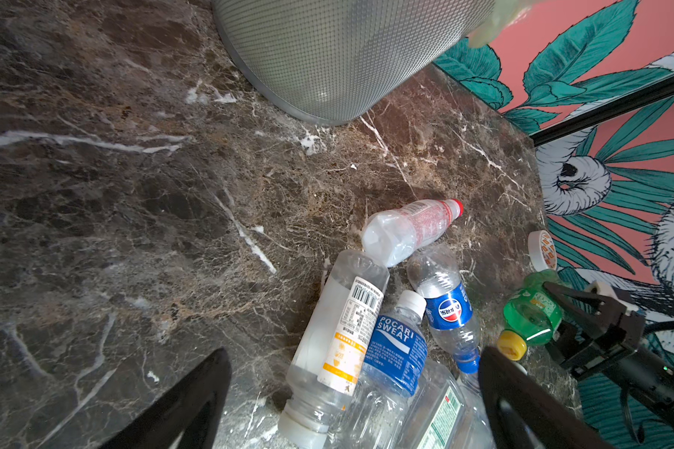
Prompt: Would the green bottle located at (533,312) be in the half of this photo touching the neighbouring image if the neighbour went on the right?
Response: Yes

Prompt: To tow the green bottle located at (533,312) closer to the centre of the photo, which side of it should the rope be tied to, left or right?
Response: Left

